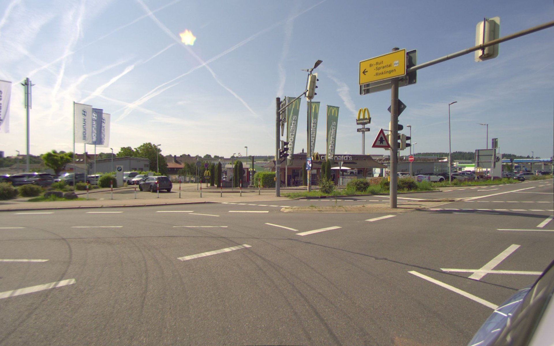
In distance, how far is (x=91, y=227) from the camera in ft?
27.7

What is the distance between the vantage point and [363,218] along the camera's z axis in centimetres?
921

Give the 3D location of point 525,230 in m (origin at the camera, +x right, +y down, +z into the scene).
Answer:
(6.35, 1.46, 7.20)

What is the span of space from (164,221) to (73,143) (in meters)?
23.6

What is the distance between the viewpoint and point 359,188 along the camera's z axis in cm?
2012

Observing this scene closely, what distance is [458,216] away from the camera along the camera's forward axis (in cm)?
939

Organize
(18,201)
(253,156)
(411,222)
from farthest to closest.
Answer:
(253,156), (18,201), (411,222)

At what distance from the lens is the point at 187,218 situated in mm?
9909

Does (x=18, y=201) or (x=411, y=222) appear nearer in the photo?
(x=411, y=222)

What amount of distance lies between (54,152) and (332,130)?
3121 centimetres

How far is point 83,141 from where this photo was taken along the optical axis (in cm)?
2741

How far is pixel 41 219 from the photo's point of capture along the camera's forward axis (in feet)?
34.3

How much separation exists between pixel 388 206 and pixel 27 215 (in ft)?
48.5

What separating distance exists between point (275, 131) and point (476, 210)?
1123 cm

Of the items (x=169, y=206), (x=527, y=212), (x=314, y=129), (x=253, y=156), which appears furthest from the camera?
(x=253, y=156)

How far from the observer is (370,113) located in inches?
2226

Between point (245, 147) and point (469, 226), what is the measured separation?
51140 mm

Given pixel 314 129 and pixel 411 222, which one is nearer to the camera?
pixel 411 222

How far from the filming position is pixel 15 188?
69.6ft

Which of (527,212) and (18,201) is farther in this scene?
(18,201)

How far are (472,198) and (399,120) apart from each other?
7508 mm

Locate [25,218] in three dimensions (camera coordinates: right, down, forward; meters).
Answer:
(-9.20, 1.76, 10.62)

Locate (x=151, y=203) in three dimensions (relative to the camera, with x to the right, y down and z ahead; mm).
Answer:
(-6472, 1713, 15248)
